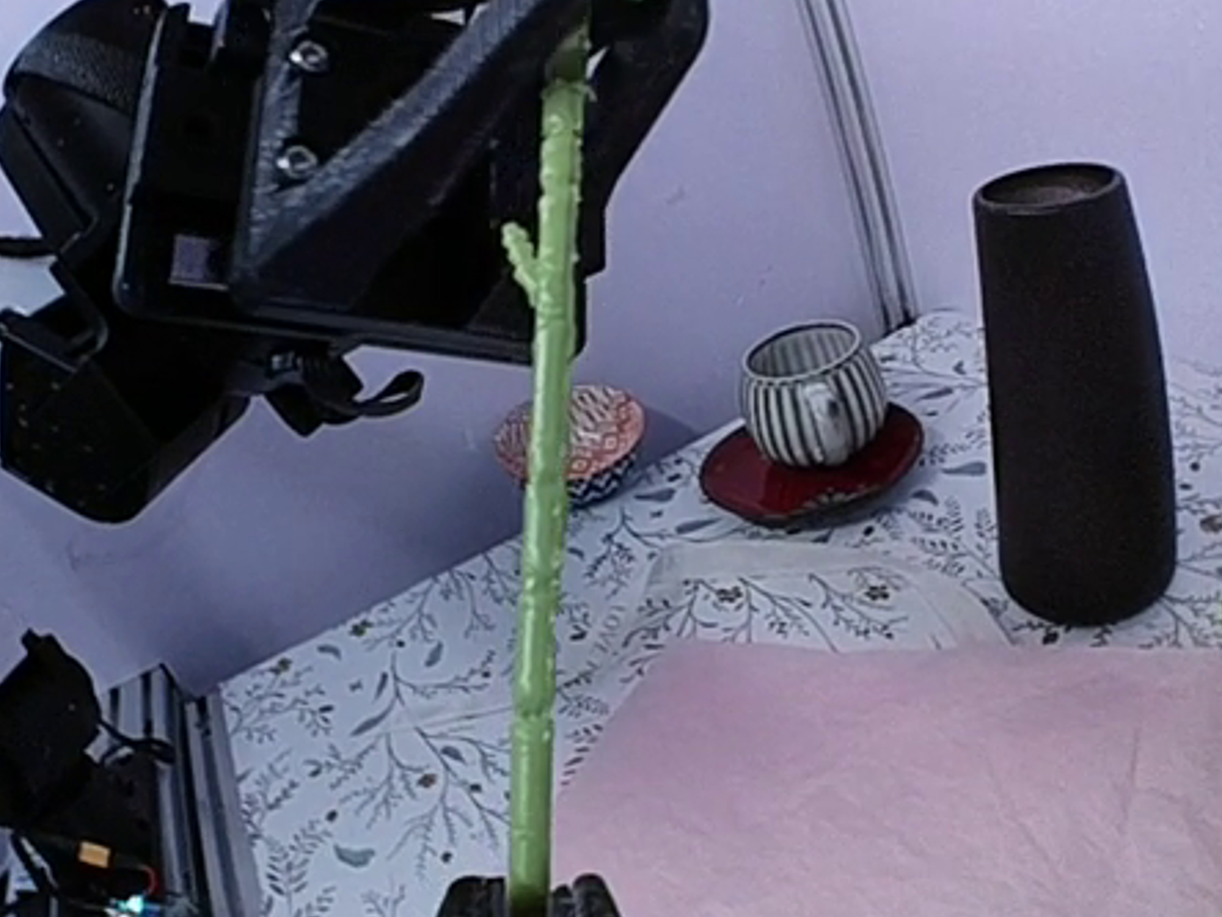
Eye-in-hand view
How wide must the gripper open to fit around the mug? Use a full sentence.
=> The mug has a width of 94 mm.
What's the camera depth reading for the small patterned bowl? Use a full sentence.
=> The camera sees the small patterned bowl at a depth of 719 mm.
